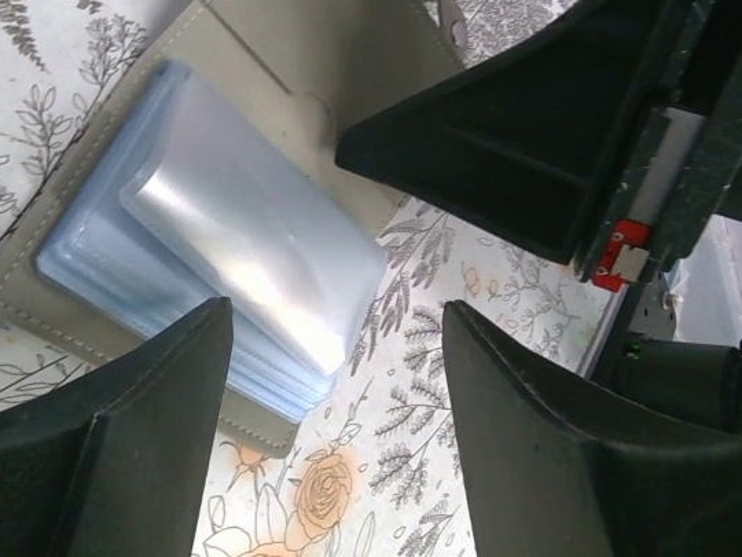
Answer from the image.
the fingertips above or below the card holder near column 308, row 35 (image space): below
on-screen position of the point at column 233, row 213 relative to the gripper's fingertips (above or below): above
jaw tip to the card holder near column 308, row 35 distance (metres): 0.092
